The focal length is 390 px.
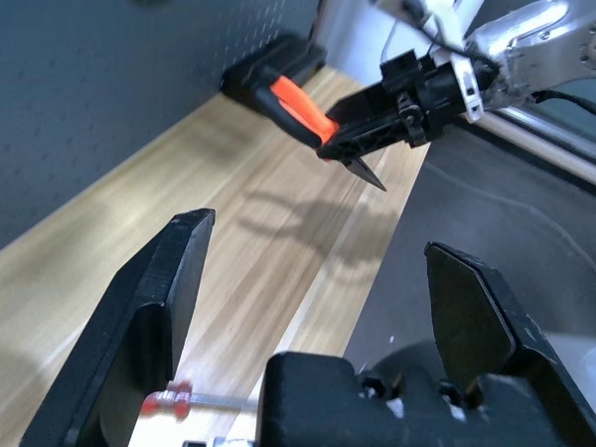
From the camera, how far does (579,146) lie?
1.83 metres

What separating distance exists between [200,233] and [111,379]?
1.96 inches

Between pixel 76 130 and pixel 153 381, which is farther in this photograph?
pixel 76 130

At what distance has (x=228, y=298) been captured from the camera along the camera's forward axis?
353 millimetres

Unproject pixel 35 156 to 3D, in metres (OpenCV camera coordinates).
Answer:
(-0.200, -0.051, 0.297)

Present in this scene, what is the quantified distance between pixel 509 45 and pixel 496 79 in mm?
25

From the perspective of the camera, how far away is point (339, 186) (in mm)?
484

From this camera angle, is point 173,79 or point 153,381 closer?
point 153,381

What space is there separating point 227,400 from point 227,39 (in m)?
0.40

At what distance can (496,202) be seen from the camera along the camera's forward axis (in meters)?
1.62

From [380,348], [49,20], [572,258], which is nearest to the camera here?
[49,20]

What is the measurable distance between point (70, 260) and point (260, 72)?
0.34 m

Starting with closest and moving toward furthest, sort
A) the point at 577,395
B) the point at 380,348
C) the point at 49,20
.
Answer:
1. the point at 577,395
2. the point at 49,20
3. the point at 380,348

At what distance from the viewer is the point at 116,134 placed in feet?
1.22

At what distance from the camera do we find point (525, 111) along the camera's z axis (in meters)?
1.93

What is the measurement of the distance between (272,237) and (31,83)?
0.24m

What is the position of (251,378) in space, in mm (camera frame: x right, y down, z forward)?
(-37, 122, 310)

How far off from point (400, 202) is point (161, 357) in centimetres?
43.5

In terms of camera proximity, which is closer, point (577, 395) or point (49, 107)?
point (577, 395)

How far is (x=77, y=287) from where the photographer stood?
0.33 meters

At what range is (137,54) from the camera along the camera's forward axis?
1.135ft

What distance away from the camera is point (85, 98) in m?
0.32

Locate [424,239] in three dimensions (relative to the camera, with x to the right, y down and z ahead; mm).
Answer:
(419, 54, 1311)
